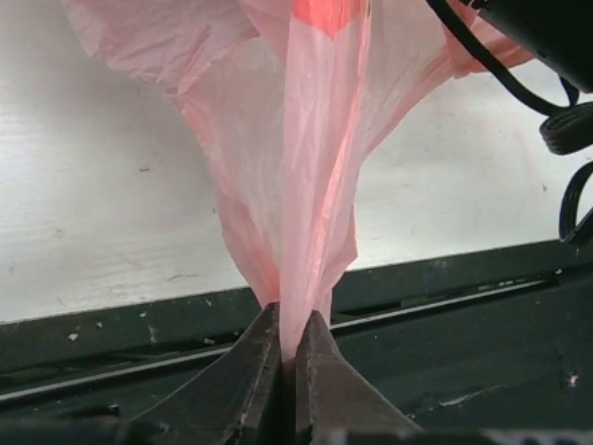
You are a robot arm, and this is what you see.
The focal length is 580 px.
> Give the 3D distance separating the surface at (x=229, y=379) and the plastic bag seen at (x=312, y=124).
2.0 inches.
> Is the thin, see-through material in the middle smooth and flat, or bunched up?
It is bunched up and creased, narrowing towards the gripper.
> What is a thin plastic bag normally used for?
It is normally used for holding and carrying things such as shopping.
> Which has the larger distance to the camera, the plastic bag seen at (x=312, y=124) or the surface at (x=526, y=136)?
The surface at (x=526, y=136).
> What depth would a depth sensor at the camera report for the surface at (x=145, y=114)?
10.9 inches.
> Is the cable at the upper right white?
No, the cable at the upper right is black.
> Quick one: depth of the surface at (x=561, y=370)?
16.8 inches.
